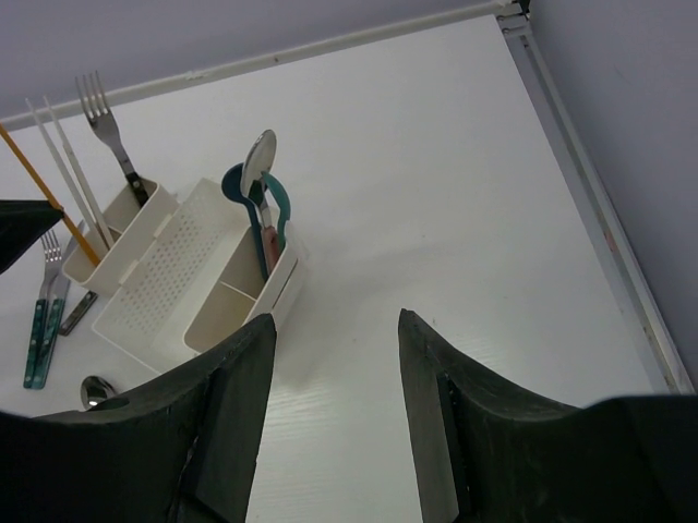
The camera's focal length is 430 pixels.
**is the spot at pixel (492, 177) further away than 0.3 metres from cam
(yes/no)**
yes

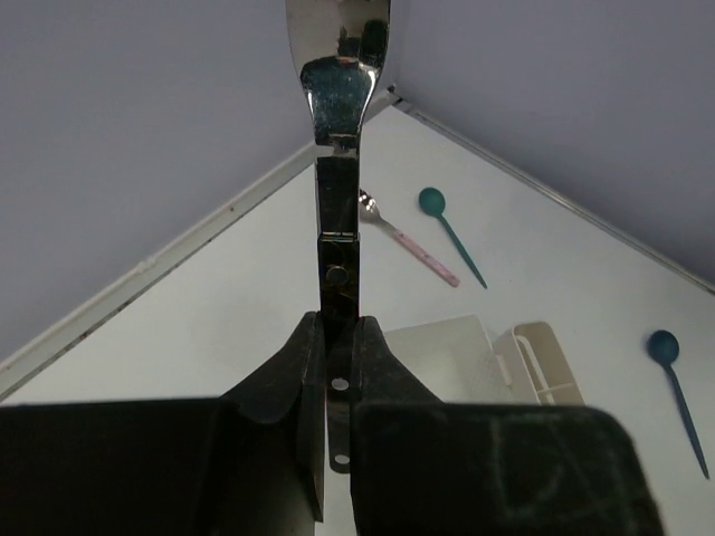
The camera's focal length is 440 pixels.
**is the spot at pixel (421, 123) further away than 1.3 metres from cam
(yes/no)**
no

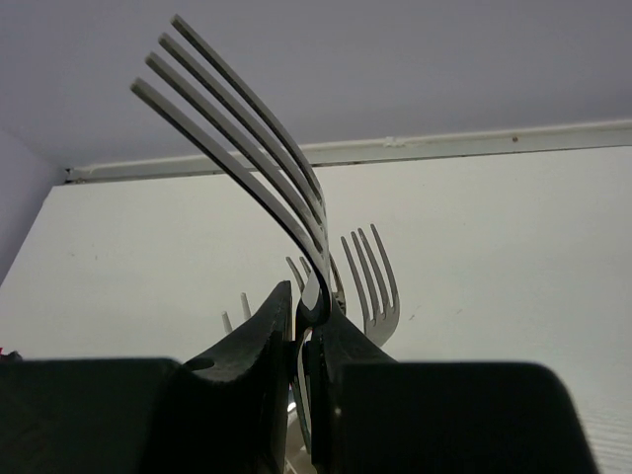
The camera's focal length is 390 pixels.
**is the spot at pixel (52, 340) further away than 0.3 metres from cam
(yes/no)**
yes

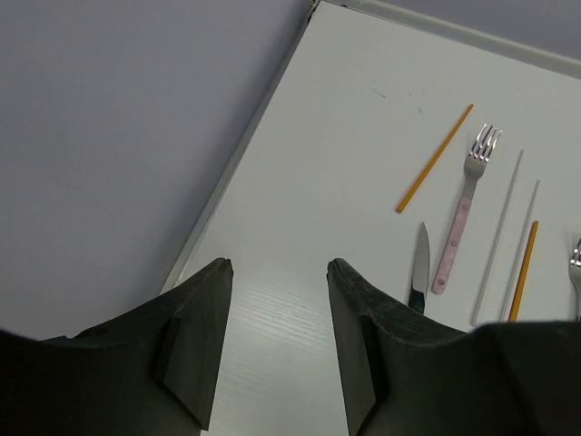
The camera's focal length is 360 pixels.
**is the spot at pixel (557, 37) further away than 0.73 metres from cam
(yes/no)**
no

